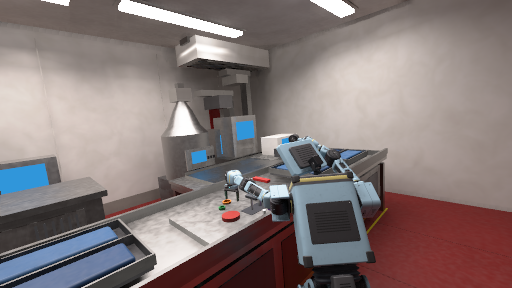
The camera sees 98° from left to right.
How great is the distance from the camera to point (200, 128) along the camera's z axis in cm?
410.5

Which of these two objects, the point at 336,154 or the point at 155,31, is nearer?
the point at 336,154

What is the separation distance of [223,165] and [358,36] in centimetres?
339.4

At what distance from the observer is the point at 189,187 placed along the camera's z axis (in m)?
3.030

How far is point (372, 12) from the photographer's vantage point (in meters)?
3.852

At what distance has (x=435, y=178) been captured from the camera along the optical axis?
3.597 metres

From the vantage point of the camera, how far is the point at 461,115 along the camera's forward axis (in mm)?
3270

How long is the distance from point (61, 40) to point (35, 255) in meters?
3.821

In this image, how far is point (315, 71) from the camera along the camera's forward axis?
4.770 m

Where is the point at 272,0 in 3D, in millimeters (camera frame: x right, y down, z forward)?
(233, -2030, 3163)

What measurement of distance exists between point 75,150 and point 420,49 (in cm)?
582.9

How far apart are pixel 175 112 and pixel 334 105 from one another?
3.119 meters

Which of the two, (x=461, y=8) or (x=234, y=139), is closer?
(x=461, y=8)

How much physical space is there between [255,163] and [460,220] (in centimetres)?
296.8

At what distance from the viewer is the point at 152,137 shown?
15.239 ft

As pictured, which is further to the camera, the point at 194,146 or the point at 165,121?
the point at 165,121

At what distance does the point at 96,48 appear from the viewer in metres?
3.918

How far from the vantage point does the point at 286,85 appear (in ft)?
17.532

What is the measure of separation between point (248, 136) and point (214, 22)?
7.399 ft

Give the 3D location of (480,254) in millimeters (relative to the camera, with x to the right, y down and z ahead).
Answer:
(2304, 1134, 2294)

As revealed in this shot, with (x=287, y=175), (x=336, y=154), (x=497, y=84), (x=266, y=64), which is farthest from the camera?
(x=266, y=64)

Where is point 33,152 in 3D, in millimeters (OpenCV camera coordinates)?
(-3392, 130, 3408)

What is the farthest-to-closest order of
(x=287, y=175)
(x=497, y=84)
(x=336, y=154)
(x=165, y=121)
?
(x=165, y=121) > (x=497, y=84) > (x=287, y=175) > (x=336, y=154)
